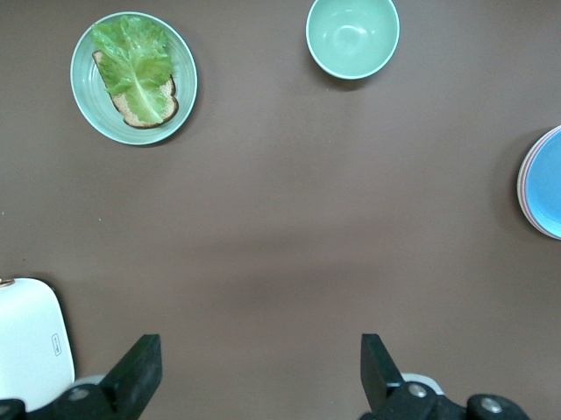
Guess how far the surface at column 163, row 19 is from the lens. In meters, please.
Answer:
0.539 m.
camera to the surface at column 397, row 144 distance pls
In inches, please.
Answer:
22.0 in.
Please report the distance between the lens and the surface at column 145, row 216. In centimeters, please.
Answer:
58.6 cm.
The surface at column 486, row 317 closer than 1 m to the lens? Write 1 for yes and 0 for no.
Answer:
1
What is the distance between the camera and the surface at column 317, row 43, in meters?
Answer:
0.522 m.
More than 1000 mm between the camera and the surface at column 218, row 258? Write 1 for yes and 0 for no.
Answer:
0
